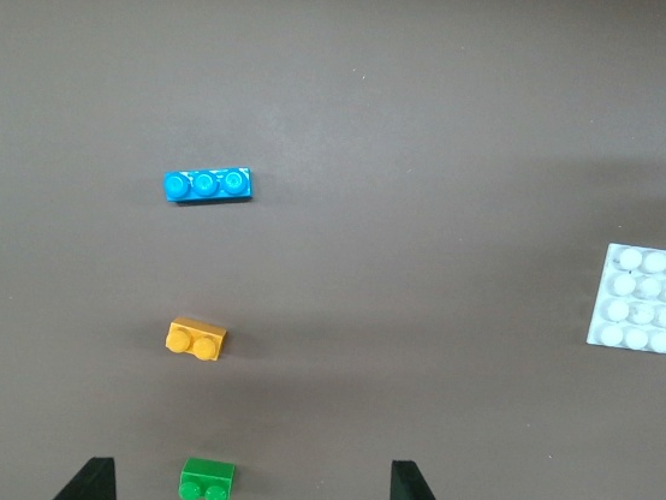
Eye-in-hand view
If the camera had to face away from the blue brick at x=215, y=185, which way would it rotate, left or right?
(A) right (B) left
(A)
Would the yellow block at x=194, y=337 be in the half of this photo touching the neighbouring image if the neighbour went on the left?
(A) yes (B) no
(A)
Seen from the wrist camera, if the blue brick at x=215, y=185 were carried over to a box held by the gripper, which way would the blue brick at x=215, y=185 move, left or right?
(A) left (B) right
(B)
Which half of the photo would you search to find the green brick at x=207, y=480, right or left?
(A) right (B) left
(B)
